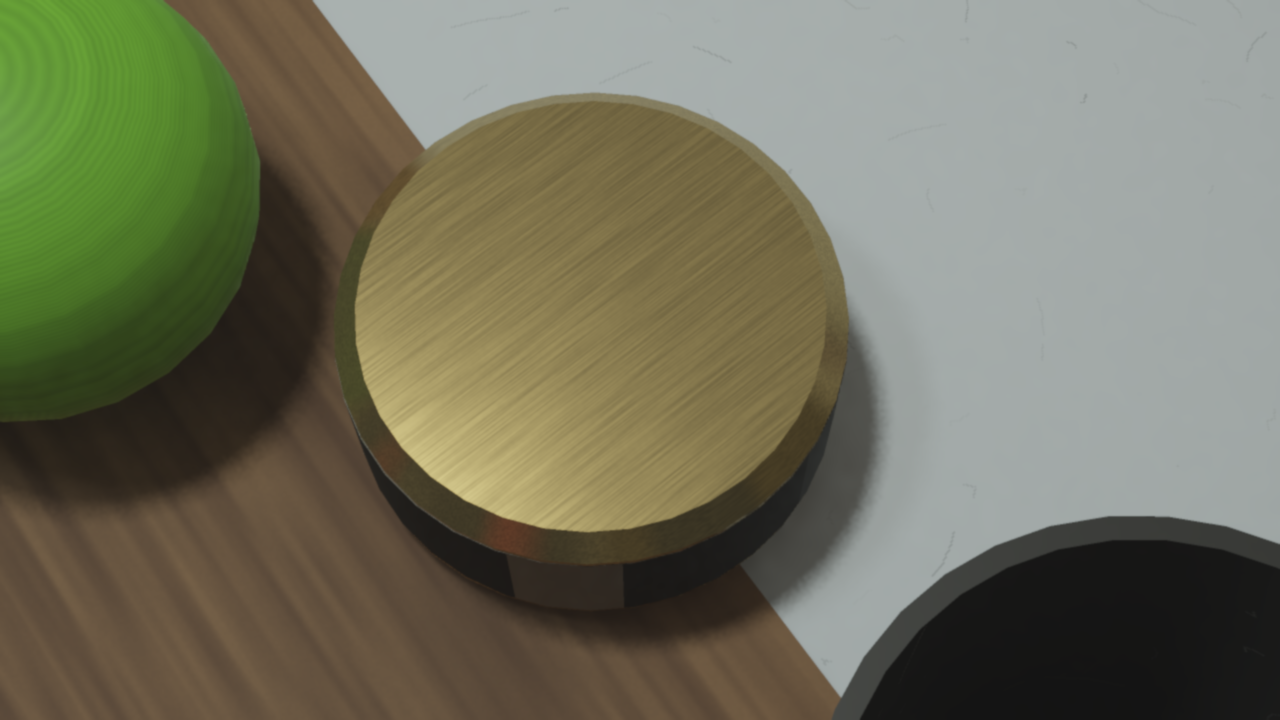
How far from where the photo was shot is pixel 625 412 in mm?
326

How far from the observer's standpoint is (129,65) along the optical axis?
0.315 meters

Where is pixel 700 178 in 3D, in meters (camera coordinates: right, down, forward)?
(0.010, -0.030, 0.342)

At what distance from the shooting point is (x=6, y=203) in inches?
11.97

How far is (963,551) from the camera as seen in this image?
354 millimetres

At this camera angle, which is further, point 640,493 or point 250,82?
point 250,82

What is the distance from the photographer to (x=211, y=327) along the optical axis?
343 millimetres

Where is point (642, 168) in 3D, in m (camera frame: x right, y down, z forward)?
(0.000, -0.032, 0.343)

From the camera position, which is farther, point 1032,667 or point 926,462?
point 926,462

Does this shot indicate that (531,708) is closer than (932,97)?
Yes

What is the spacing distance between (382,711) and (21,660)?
6.2 centimetres

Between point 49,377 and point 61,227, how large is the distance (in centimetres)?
2.7

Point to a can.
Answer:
(592, 349)

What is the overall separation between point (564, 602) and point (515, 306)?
0.051 m

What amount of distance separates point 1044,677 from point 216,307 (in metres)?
0.147

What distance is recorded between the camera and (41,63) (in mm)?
310

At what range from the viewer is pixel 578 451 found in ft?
1.060

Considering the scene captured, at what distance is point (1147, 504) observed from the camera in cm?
35.8
